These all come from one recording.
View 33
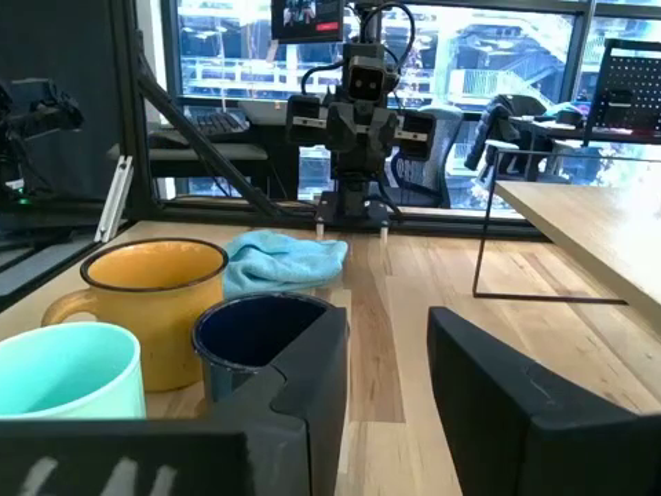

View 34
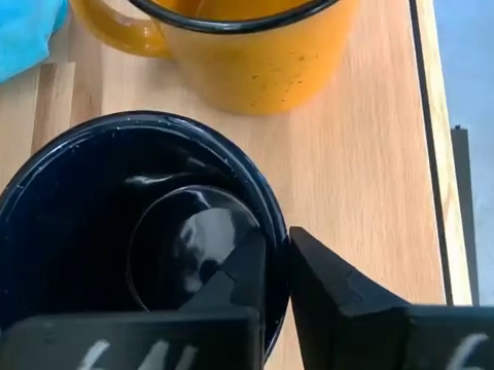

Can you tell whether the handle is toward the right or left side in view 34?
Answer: left
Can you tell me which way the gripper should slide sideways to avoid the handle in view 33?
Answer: right
